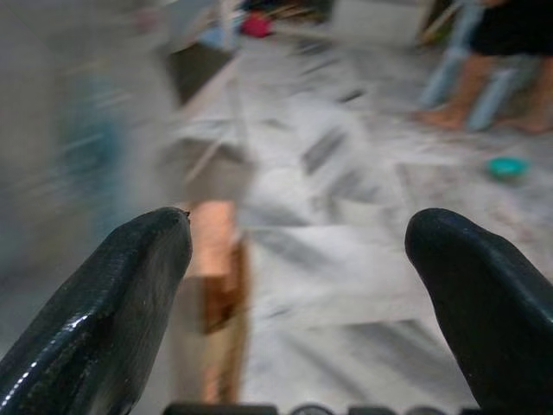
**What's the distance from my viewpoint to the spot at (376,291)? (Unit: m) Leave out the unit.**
0.921

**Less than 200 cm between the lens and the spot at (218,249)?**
yes

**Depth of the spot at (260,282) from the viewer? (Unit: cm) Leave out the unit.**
89.6

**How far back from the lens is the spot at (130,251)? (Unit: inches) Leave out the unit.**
2.7

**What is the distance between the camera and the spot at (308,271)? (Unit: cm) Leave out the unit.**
93.3

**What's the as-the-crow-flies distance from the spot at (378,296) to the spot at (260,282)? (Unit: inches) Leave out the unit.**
12.0

